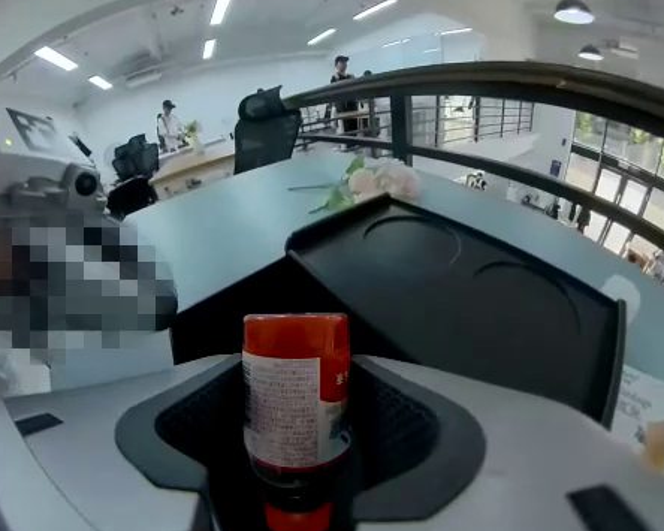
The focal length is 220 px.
Query: Guess how far the point at x=386, y=362 is from the lens. [cm] Tell me briefly.
Result: Somewhere near 8.8 cm.
Query: Guess how far the point at x=364, y=168 is from the lens. [cm] Tell me briefly.
Result: Roughly 33.4 cm from the viewpoint.
Query: Are the camera and the point at x=317, y=281 separated by more than 39 cm? (Y/N)
Result: N
Query: At what distance from the camera does the point at x=383, y=409 appear, in cm? Tell me briefly.
Result: Roughly 7.3 cm from the viewpoint.
Query: Given 10 cm, is the point at x=410, y=398 nearer the camera than that? (Y/N)
Result: Y
Query: Let me check the distance from the point at x=364, y=168 to the point at x=301, y=334. [cm] Tell me briefly.
Result: Roughly 31.6 cm in a straight line.
